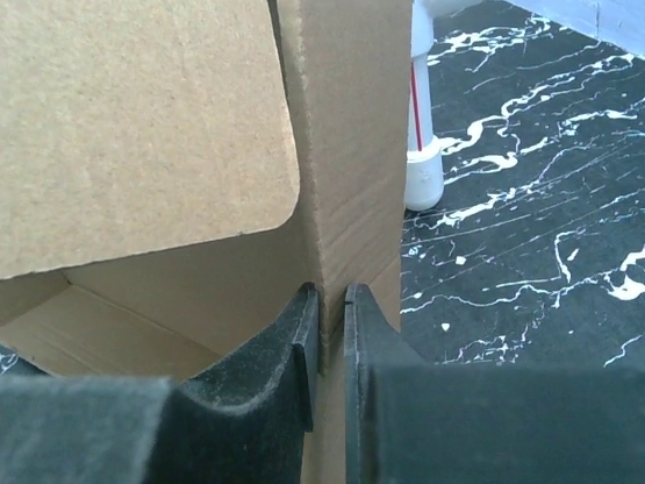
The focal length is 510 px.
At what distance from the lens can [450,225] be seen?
32.3 centimetres

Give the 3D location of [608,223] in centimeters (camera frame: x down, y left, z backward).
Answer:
(-1.1, -17.4, -29.4)

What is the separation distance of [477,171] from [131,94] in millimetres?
304

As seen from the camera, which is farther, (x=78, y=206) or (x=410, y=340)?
(x=410, y=340)

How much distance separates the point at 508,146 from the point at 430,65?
0.155 m

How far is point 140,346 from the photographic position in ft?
0.910

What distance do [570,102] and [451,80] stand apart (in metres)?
0.109

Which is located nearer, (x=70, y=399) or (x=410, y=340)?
(x=70, y=399)

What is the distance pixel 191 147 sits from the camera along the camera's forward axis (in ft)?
0.308

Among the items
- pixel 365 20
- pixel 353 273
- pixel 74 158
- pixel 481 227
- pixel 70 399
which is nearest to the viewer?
pixel 70 399

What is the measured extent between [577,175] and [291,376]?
31.3cm

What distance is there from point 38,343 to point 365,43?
0.265 m

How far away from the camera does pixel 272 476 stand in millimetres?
58

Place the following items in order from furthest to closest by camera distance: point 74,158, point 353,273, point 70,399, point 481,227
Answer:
point 481,227 → point 353,273 → point 74,158 → point 70,399

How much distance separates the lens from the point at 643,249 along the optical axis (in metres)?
0.275

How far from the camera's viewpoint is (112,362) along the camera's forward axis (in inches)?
10.75

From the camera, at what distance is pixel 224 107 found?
95 mm

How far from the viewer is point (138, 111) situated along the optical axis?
8.9cm

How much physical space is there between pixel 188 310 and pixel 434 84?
31.6 cm

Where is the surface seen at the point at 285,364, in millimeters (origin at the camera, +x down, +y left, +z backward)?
(20, 6, -84)

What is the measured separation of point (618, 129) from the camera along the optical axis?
1.161ft

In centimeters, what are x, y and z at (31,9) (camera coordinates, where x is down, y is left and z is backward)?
(-3.6, 4.5, -8.1)

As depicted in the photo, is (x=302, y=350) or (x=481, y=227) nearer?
(x=302, y=350)
